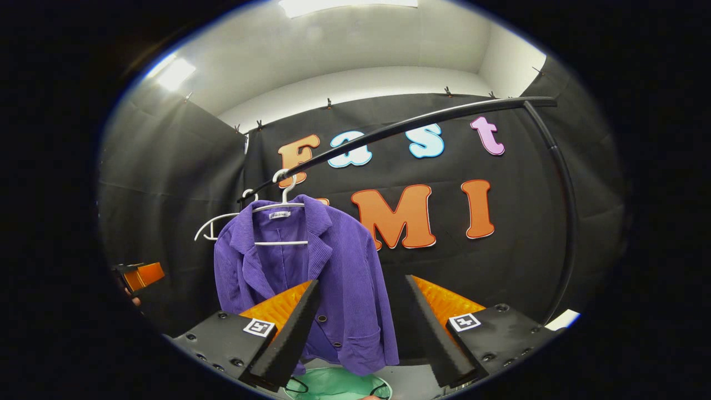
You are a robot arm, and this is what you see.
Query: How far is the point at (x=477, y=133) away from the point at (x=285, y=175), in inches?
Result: 38.9
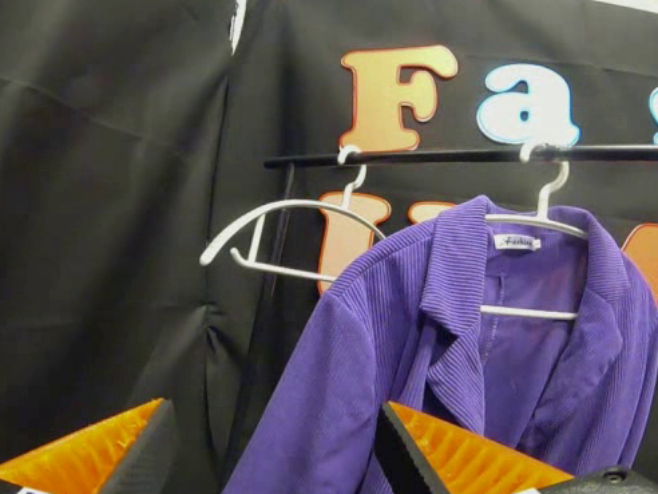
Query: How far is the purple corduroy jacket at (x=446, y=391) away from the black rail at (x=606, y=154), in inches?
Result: 11.1
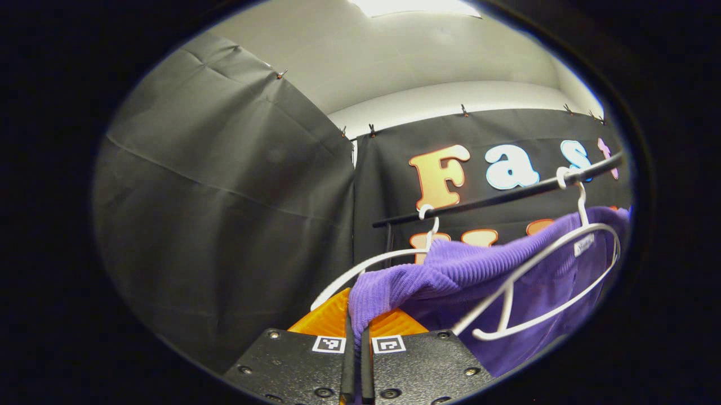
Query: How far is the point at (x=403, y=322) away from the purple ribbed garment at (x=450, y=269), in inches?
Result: 2.0
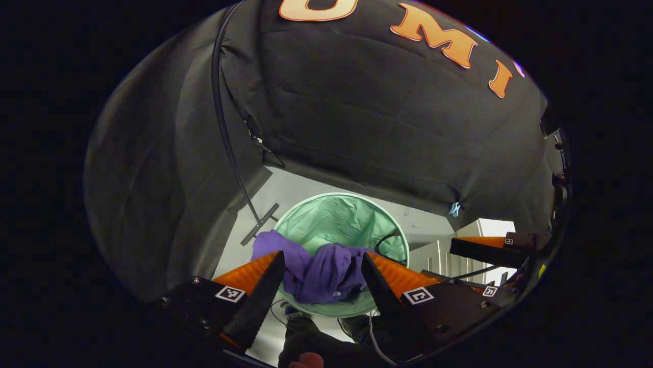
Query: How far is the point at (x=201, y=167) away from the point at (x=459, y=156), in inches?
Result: 45.6
